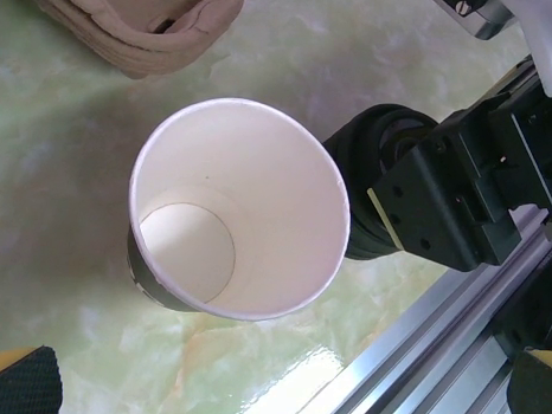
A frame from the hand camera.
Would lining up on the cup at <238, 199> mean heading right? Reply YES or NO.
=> NO.
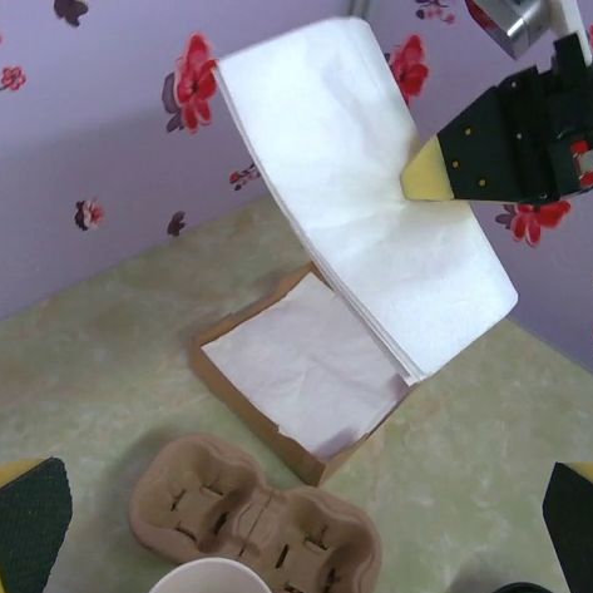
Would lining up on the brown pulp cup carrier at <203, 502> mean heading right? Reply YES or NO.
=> NO.
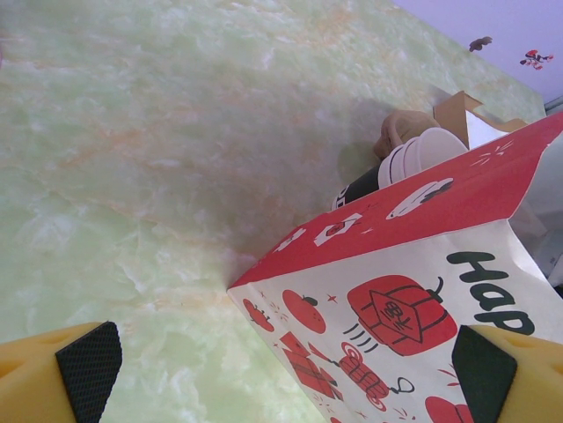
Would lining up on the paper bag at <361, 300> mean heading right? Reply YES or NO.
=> YES.
